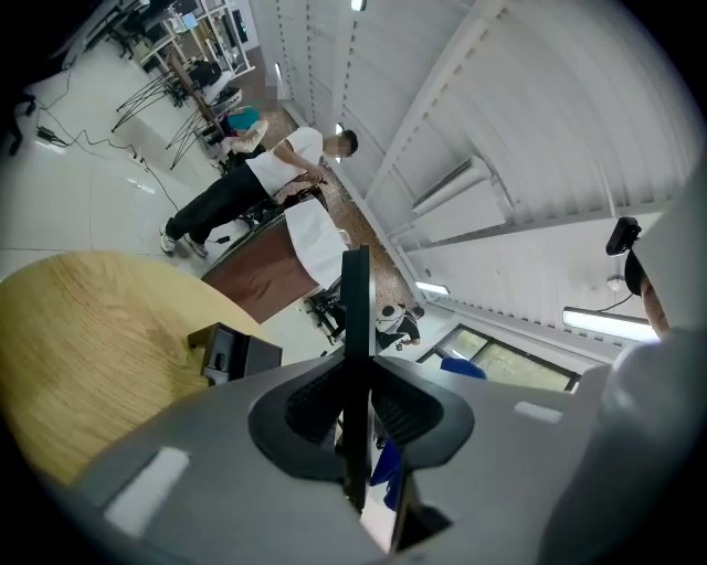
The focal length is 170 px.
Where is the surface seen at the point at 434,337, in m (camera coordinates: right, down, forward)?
(1.769, 1.347, 3.433)

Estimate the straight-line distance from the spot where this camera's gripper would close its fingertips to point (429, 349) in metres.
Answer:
4.019

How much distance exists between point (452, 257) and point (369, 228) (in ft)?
7.544

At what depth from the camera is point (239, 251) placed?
2.461 ft

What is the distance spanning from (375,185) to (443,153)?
197.5 cm

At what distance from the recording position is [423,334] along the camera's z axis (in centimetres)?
360.8

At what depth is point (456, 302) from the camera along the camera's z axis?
11.857 ft

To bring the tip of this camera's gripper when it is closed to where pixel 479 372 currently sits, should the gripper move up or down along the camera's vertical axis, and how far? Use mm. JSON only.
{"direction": "down", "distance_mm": 33}

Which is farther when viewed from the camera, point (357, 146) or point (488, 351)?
point (488, 351)

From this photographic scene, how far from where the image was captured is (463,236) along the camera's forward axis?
2341 mm

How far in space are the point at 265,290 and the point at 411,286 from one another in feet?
14.293

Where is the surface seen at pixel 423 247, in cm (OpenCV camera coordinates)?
(144.2, -63.7, 338.7)

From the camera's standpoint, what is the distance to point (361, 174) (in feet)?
12.900

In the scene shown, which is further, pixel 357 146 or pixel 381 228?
pixel 381 228

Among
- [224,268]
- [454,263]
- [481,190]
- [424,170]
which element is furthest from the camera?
[454,263]

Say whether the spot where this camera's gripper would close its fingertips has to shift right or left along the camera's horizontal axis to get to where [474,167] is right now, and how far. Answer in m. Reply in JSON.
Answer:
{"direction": "right", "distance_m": 1.152}

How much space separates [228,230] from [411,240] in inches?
138.39

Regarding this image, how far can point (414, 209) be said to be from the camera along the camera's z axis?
8.327 feet

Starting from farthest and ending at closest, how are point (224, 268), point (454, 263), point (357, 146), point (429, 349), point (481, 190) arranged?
point (429, 349) → point (454, 263) → point (481, 190) → point (357, 146) → point (224, 268)

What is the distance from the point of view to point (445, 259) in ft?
10.279

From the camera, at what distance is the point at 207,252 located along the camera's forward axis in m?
1.309

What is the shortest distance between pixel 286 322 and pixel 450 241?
3.012 meters

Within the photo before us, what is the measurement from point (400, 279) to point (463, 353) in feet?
8.309

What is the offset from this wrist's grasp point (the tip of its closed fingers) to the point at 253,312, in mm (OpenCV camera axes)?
(-581, 145, 728)

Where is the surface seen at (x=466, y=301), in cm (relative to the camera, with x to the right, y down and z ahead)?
(243.4, 53.8, 326.2)

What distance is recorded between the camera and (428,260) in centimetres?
373.0

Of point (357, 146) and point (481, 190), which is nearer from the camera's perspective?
point (357, 146)
